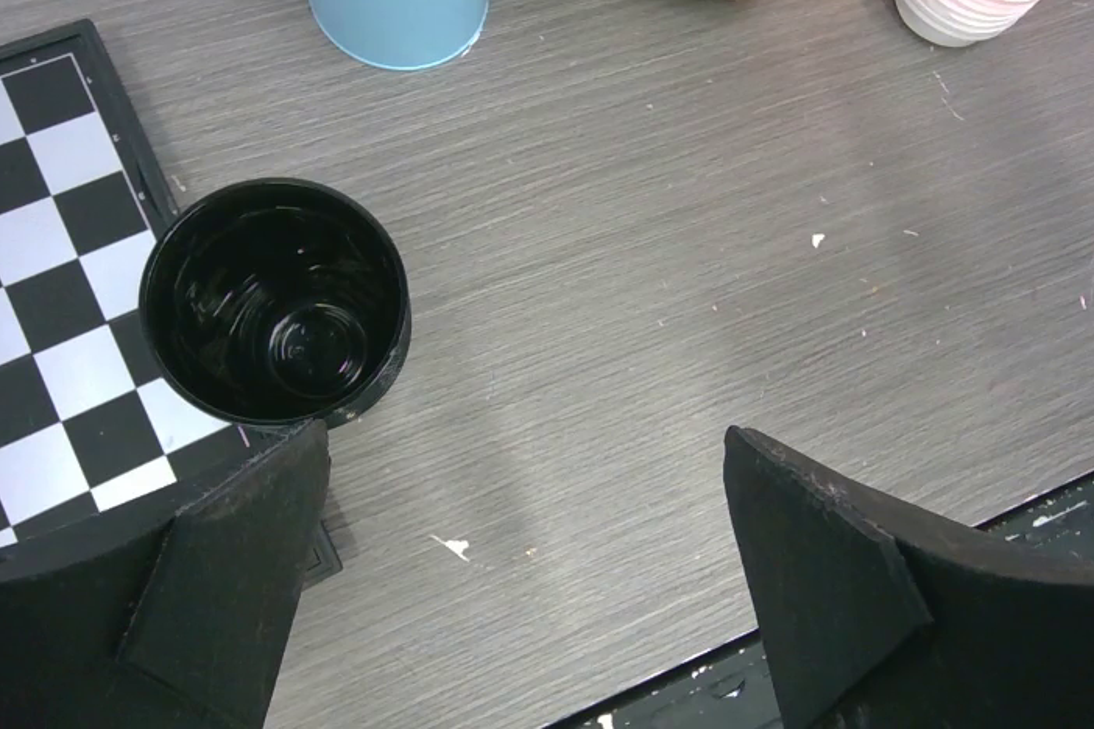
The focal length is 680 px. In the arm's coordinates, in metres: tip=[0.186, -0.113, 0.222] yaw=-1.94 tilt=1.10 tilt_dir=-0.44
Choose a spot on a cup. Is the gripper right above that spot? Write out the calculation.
Cup: pixel (276, 312)
Going straight down, the gripper lands at: (472, 481)
Error right in the image ≈ -0.093 m
Error up in the image ≈ 0.071 m
Image right, in the arm's axes = (cos(yaw), sin(yaw)) = (cos(-1.94), sin(-1.94)) = (-0.361, -0.933)
Image up, in the arm's axes = (-sin(yaw), cos(yaw)) = (0.933, -0.361)
Move = error right * image right + error up * image up = -0.093 * (-0.361, -0.933) + 0.071 * (0.933, -0.361) = (0.100, 0.061) m
Target = tip + move = (0.186, -0.113) + (0.100, 0.061) = (0.286, -0.052) m
Distance to move = sqrt(0.100^2 + 0.061^2) = 0.117 m
Lined up (within 0.02 m)? 0.117 >= 0.02, so no
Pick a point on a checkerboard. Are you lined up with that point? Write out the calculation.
Checkerboard: pixel (38, 429)
Going straight down, the gripper lands at: (472, 481)
Error right in the image ≈ -0.204 m
Error up in the image ≈ 0.021 m
Image right, in the arm's axes = (cos(yaw), sin(yaw)) = (cos(-1.94), sin(-1.94)) = (-0.361, -0.933)
Image up, in the arm's axes = (-sin(yaw), cos(yaw)) = (0.933, -0.361)
Move = error right * image right + error up * image up = -0.204 * (-0.361, -0.933) + 0.021 * (0.933, -0.361) = (0.093, 0.183) m
Target = tip + move = (0.186, -0.113) + (0.093, 0.183) = (0.279, 0.070) m
Distance to move = sqrt(0.093^2 + 0.183^2) = 0.205 m
Lined up (within 0.02 m)? 0.205 >= 0.02, so no
